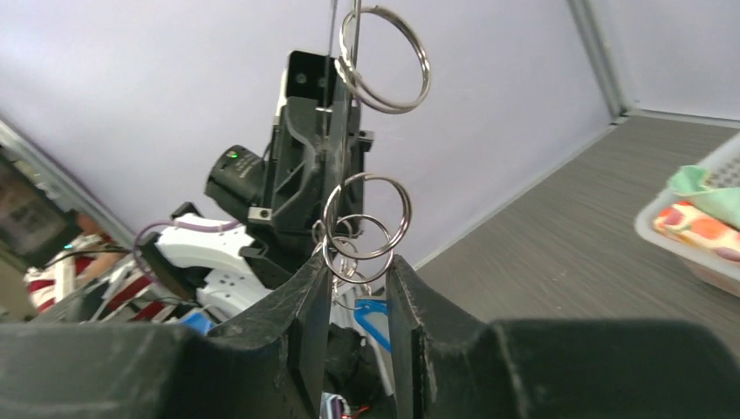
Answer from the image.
How far must the arm move sideways so the gripper is aligned with the basket at 713,270? Reply in plain English.
To line the gripper up with the basket at 713,270, it needs to move 34.2 cm to the right.
how far ahead along the gripper direction is the basket at 713,270
Reply in plain English.
To be level with the basket at 713,270, the gripper must still advance 10.8 cm.
